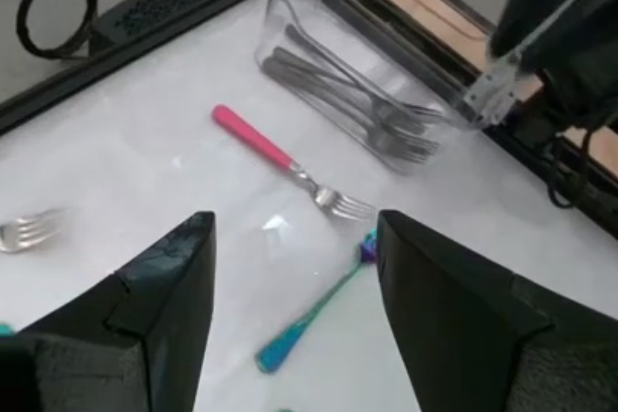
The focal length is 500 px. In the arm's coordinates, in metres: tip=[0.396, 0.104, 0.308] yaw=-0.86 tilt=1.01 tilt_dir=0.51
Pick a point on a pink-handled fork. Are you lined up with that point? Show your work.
Pink-handled fork: at (334, 202)
Going straight down, the gripper lands: below the picture
Offset right in the picture ≈ 0.169 m
Offset up in the picture ≈ 0.201 m
Picture right, in the arm's axes = (cos(yaw), sin(yaw)) = (cos(-0.86), sin(-0.86)) = (0.652, -0.758)
Picture up, in the arm's axes = (-sin(yaw), cos(yaw)) = (0.758, 0.652)
Move = offset right × picture right + offset up × picture up = 0.169 × (0.652, -0.758) + 0.201 × (0.758, 0.652) = (0.263, 0.003) m
Goal = tip + move = (0.396, 0.104) + (0.263, 0.003) = (0.659, 0.107) m
Distance to move = √(0.263² + 0.003²) = 0.263 m
Lined up (within 0.02 m)? 0.263 ≥ 0.02, so no
